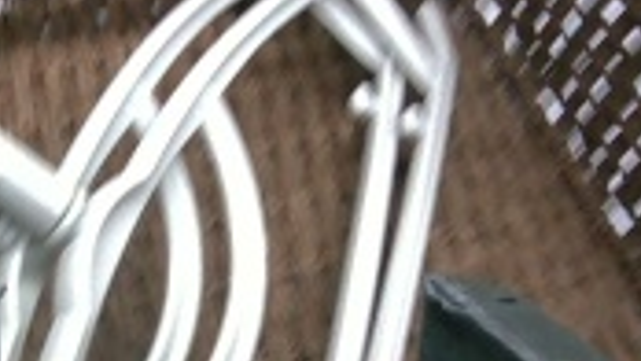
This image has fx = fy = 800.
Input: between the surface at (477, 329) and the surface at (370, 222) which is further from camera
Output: My answer is the surface at (370, 222).
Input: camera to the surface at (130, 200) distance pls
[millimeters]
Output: It's roughly 199 mm from the lens.
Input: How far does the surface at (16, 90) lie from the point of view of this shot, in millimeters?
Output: About 277 mm.
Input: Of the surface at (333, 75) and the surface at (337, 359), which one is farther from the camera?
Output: The surface at (333, 75) is deeper.
